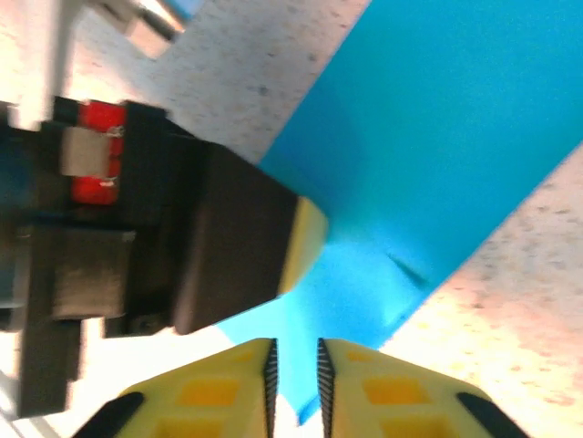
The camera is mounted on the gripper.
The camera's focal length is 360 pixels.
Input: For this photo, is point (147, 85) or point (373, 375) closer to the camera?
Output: Point (373, 375) is nearer.
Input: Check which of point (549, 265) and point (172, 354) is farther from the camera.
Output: It would be point (172, 354).
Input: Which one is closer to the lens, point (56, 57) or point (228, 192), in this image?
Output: Point (228, 192), by the look of it.
